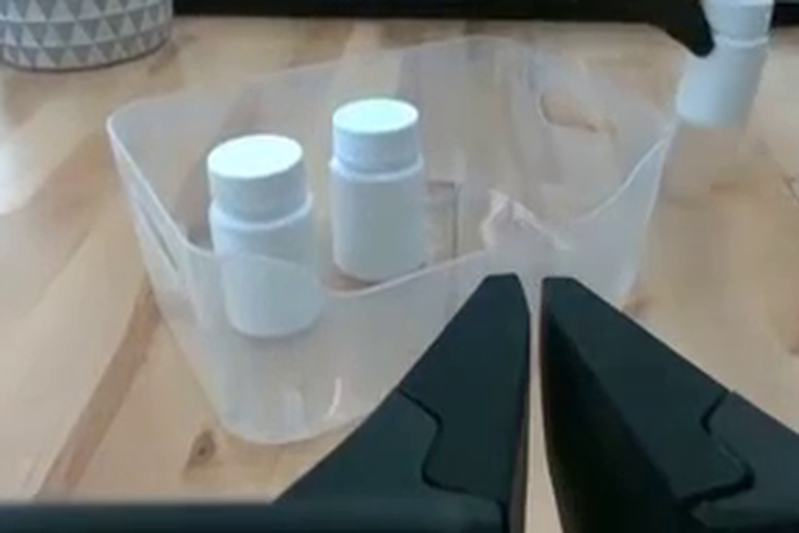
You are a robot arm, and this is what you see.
Looking at the picture, what's the actual width of the white cap at (x=256, y=176)?
1: 7.7 inches 2: 4.3 inches 3: 2.4 inches 4: 1.3 inches
Answer: 4
Tell me the distance from the camera to the bottle at (x=378, y=162).
1: 7.6 inches 2: 14.4 inches
Answer: 2
Report the depth value at the white cap at (x=256, y=176).
1: 18.0 inches 2: 12.6 inches
Answer: 2
